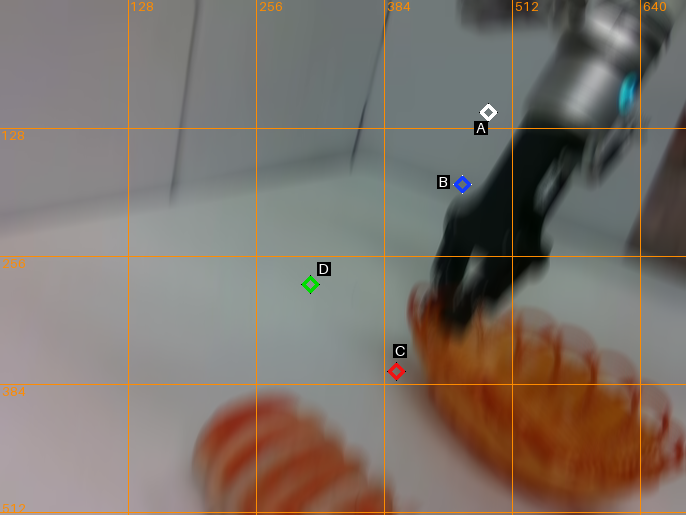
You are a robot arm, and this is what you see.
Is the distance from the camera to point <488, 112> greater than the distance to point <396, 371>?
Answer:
Yes.
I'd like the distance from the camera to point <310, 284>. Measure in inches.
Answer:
19.4 inches.
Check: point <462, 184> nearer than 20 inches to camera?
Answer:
No.
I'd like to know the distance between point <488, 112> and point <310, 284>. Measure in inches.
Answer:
16.7 inches.
